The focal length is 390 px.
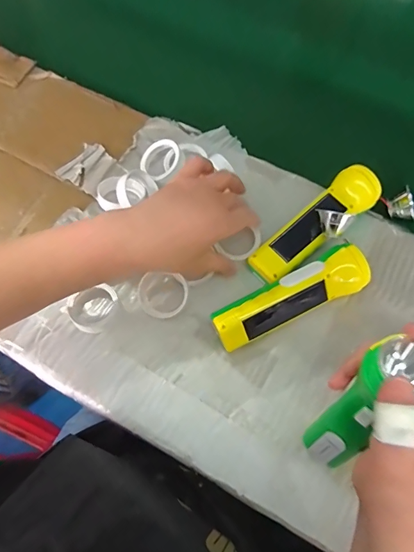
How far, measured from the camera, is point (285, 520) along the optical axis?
0.34 meters

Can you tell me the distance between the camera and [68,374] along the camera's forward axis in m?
0.40

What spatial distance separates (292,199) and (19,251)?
1.017 ft

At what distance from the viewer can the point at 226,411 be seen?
0.38 meters

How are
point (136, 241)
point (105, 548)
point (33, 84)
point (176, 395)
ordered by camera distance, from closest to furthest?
point (105, 548) → point (136, 241) → point (176, 395) → point (33, 84)

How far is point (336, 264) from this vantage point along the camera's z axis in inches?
15.37

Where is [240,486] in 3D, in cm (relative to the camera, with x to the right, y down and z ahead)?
(3.2, 19.8, 35.2)

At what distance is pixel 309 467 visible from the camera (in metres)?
0.35

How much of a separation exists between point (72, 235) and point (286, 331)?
0.23m

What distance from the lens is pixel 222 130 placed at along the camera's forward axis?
51.5 centimetres

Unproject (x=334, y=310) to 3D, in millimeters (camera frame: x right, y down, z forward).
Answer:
(137, 38, 416)

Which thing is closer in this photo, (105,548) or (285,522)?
(105,548)

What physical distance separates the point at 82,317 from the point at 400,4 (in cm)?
65.3

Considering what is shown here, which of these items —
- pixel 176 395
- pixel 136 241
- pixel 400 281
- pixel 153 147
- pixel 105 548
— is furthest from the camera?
pixel 153 147

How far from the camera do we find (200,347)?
40.3 centimetres

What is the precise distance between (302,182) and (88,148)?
0.884ft

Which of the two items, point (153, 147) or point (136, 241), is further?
point (153, 147)

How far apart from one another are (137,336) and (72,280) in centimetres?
10.4

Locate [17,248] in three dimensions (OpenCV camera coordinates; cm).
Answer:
(-14.8, -2.0, 31.1)

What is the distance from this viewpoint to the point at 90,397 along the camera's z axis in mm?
388

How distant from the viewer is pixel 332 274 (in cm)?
38.9

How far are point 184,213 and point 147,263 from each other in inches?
2.11

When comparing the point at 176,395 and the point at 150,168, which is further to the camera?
the point at 150,168
